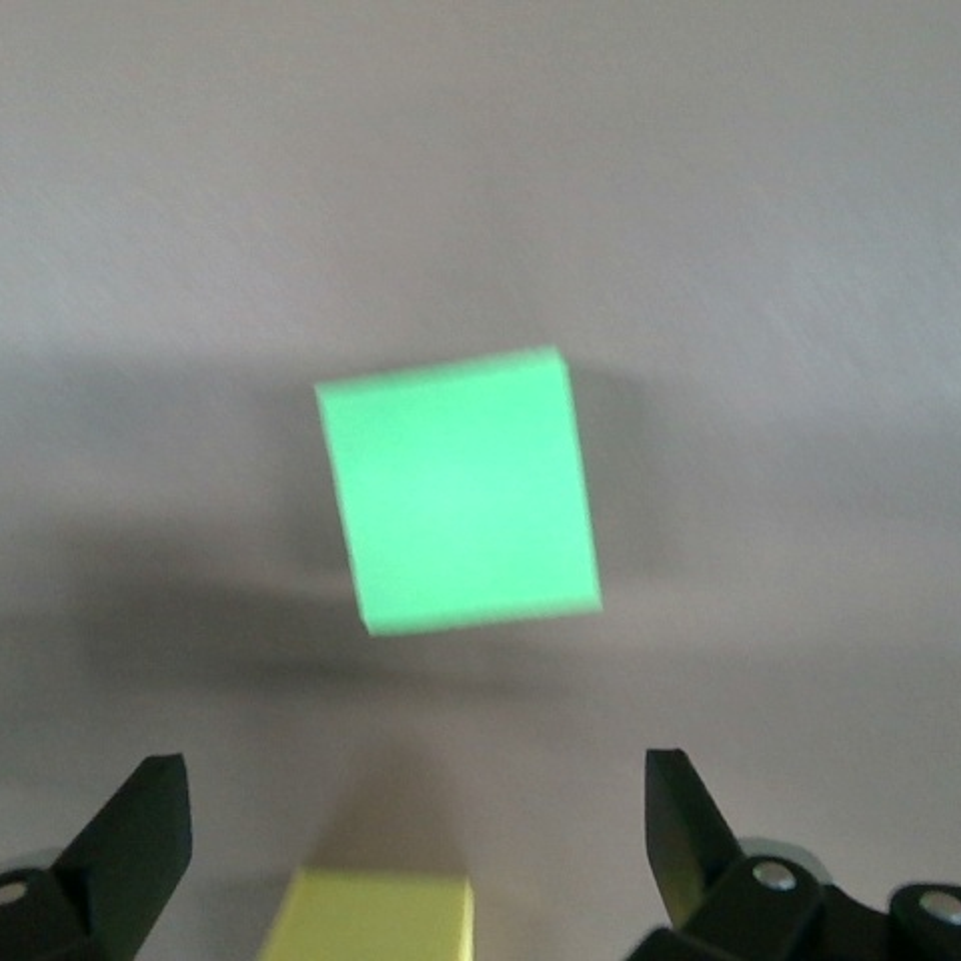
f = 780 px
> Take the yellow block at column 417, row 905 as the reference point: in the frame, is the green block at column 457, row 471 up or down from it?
up
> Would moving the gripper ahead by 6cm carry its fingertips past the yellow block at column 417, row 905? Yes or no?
no
